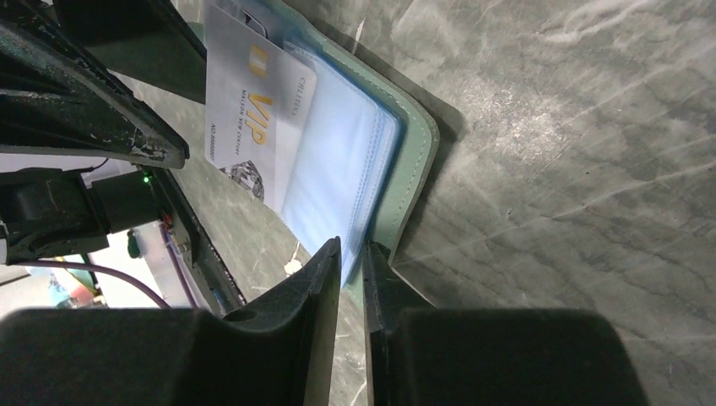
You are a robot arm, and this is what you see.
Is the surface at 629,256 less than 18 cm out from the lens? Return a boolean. true
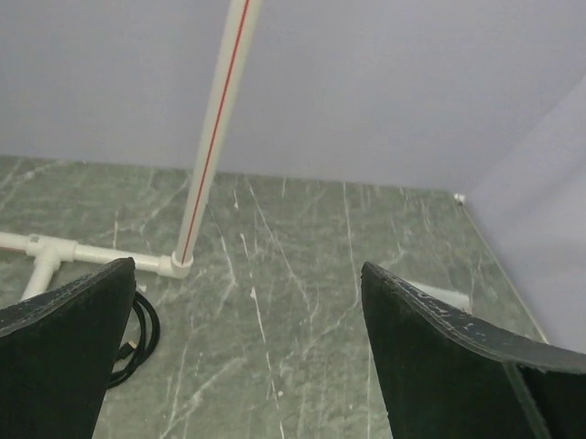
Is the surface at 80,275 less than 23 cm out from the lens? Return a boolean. false
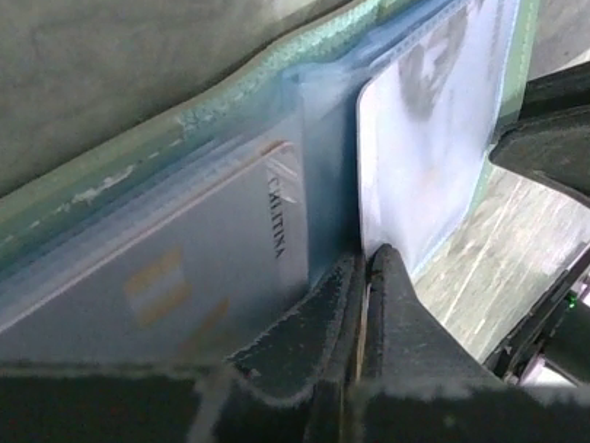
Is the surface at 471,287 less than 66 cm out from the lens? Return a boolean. true
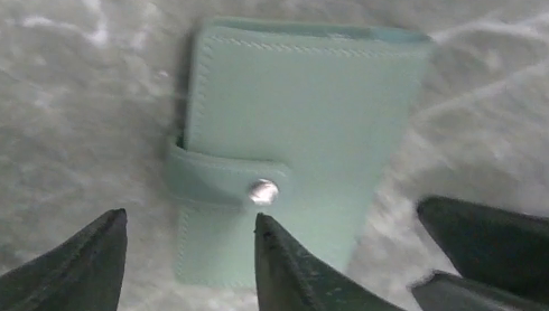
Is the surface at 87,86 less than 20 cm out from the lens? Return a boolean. true
